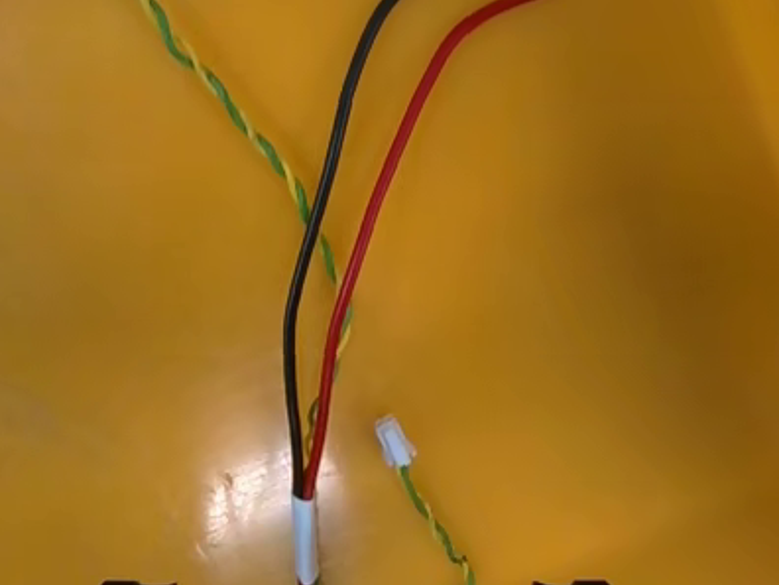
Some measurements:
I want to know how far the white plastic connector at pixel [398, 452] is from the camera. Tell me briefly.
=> About 13.7 cm.
